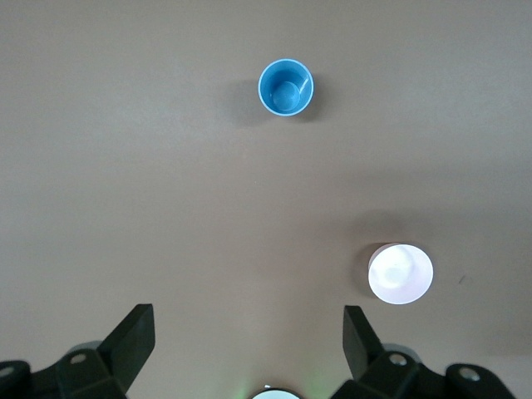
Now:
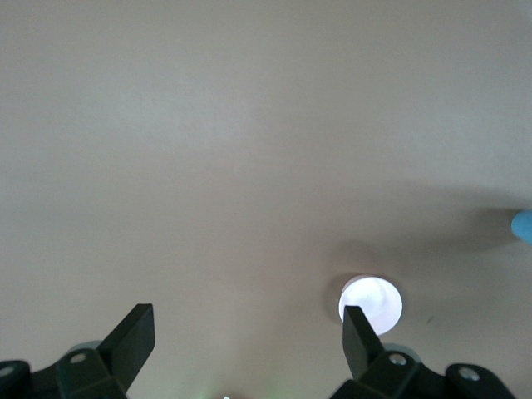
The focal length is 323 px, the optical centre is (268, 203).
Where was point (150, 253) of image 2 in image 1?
[169, 253]
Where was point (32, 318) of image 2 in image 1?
[61, 335]
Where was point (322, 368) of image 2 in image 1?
hidden
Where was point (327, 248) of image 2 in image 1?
[349, 222]
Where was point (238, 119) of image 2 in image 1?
[240, 103]
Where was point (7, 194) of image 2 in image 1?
[17, 215]
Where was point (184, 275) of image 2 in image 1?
[207, 270]
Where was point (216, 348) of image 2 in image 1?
[250, 339]
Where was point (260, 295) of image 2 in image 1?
[287, 279]
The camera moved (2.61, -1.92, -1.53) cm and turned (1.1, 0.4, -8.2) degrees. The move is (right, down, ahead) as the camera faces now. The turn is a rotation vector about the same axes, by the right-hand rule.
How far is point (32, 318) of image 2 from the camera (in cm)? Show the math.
Match in image 1: (61, 335)
Lens distortion: small
With the camera's turn undone = (61, 335) rotated by (-1.1, -0.4, 8.2) degrees = (39, 311)
Disparity in x = 39 - 32 = 7 px, too small to triangulate
Estimated depth ≈ 70.1 cm
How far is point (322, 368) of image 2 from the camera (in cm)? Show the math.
Match in image 1: hidden, so can't triangulate
Estimated depth ≈ 67.8 cm
